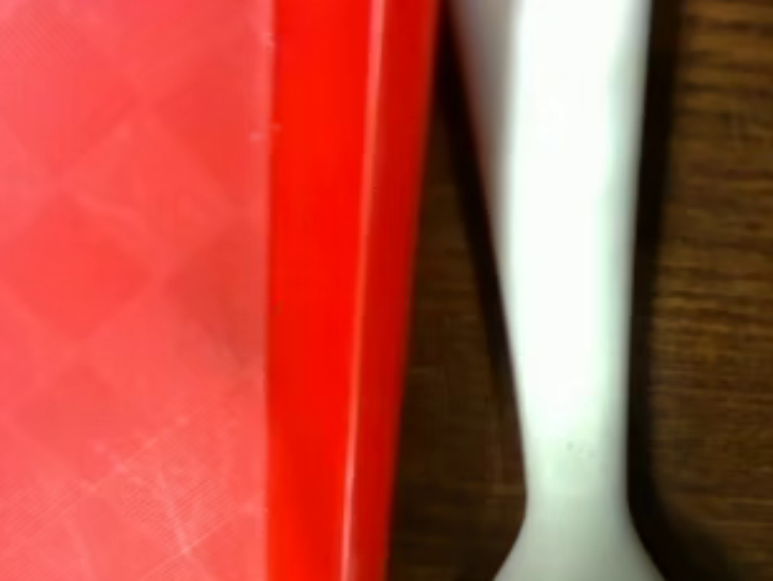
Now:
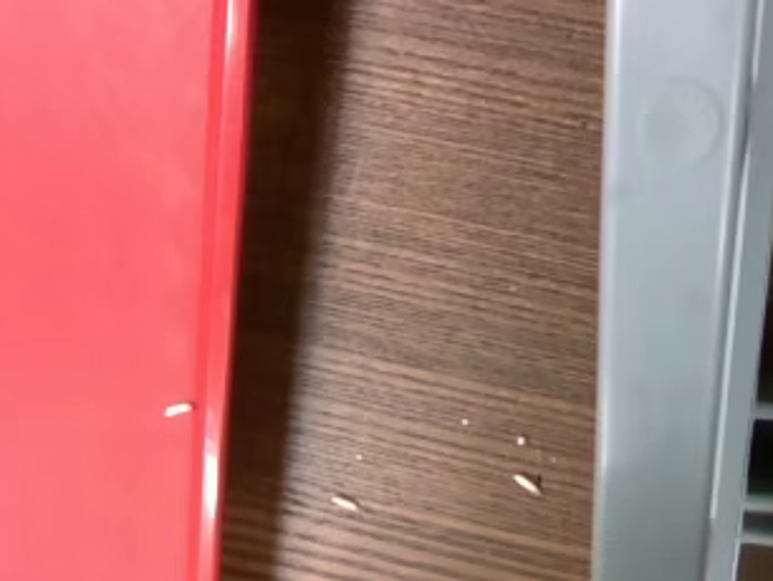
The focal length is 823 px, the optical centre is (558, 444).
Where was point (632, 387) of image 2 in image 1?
moved
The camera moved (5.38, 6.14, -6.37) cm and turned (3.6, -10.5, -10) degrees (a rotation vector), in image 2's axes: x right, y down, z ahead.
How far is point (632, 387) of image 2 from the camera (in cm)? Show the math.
In image 1: it moved, so can't triangulate
Depth ≈ 6.6 cm
